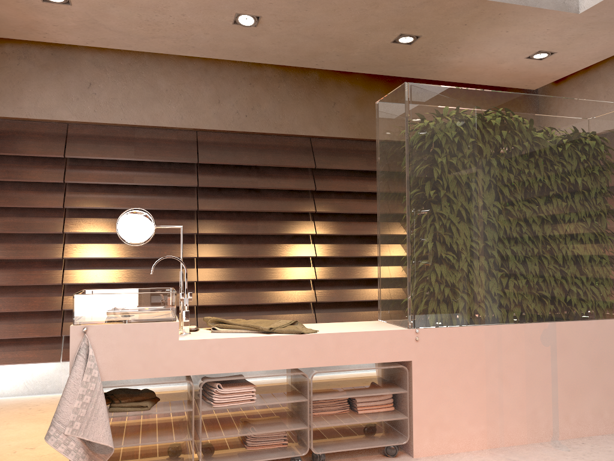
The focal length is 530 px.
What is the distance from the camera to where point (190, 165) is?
4319 mm

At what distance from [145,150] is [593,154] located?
3.11 metres

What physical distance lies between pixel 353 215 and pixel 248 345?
2533 millimetres

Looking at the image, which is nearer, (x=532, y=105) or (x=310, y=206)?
(x=532, y=105)

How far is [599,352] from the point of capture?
286cm

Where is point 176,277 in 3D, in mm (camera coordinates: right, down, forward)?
(-1022, 369, 4166)

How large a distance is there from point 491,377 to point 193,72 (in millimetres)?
3217

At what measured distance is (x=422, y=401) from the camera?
2.55m

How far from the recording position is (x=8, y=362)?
3.80 meters

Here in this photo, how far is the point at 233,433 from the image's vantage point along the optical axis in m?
2.31

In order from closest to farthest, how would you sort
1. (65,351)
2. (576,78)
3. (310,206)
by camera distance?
(65,351) < (310,206) < (576,78)

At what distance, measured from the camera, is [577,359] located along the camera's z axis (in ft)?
9.24

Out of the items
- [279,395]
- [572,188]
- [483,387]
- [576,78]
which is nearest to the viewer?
[279,395]

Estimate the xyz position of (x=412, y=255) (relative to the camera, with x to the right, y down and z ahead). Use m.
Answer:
(0.51, 0.12, 2.57)

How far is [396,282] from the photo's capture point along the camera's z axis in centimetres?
267

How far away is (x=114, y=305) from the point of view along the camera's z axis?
7.19 ft

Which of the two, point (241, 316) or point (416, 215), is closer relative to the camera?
point (416, 215)

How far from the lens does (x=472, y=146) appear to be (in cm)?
269

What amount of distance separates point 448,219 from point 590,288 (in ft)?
3.04

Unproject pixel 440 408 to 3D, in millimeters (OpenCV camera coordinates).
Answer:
(647, 862, 2577)

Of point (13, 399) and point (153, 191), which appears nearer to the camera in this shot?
point (13, 399)

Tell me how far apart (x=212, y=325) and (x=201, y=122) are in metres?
2.28

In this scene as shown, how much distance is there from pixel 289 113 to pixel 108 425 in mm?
3093
